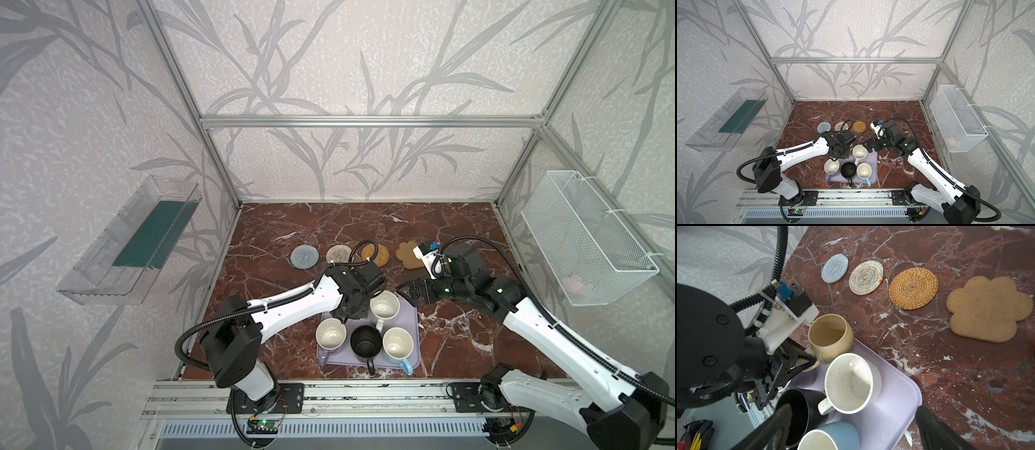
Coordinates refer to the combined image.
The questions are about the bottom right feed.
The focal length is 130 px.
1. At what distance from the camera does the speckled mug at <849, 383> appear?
29.7 cm or so.
